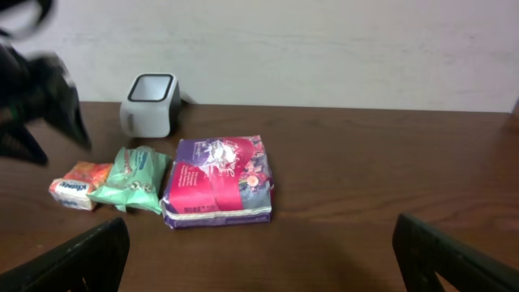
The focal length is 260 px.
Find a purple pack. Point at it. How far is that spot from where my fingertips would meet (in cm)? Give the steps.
Where the fingertips would meet: at (256, 241), depth ~ 9.5 cm
Purple pack: at (220, 182), depth ~ 29.2 cm
Ahead = object depth - fingertip depth = 29.2 - 9.5 = 19.7 cm
Right of the fingertips ~ -4.1 cm
Down from the fingertips ~ 0.7 cm
Total distance = sqrt(ahead**2 + right**2 + down**2) = sqrt(19.7**2 + (-4.1)**2 + 0.7**2) = 20.1 cm
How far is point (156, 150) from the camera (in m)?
0.447
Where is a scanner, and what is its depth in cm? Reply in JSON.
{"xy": [152, 100], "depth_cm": 46.4}
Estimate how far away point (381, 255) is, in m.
0.278
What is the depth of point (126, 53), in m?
0.554
